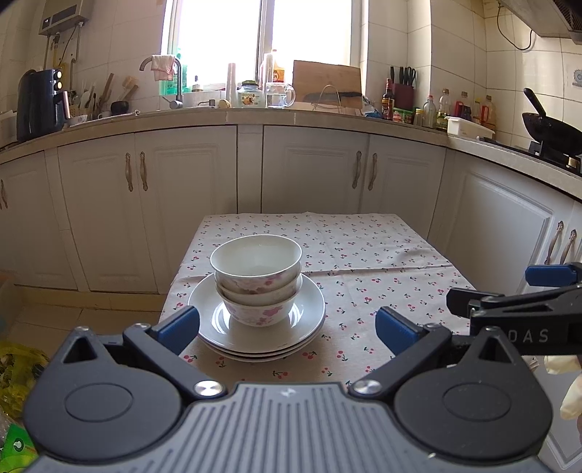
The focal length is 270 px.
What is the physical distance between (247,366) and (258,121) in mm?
728

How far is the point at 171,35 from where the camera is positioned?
1039mm

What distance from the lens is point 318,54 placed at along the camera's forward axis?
4.020 ft

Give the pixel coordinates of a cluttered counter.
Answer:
(255, 116)

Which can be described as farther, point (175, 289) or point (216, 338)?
point (175, 289)

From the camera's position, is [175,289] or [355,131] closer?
[175,289]

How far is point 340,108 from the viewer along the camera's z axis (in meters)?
1.19

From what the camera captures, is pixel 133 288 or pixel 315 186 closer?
pixel 315 186

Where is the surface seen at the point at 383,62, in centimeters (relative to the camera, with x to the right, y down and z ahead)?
(52.7, -100.5, 117.9)

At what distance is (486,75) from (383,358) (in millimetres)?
1663

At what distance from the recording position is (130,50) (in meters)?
0.95

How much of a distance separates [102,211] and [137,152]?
0.943 ft

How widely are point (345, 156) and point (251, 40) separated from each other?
0.92 metres

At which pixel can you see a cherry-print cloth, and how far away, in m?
(364,262), 0.532 m

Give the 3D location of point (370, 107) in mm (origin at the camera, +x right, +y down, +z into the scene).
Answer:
(423, -701, 1218)

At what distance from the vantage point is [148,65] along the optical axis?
2.932ft

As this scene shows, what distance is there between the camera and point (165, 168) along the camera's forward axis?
851 millimetres

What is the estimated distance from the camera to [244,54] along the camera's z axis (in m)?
1.19

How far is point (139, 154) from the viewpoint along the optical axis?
2.654 feet

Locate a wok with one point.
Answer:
[549,127]
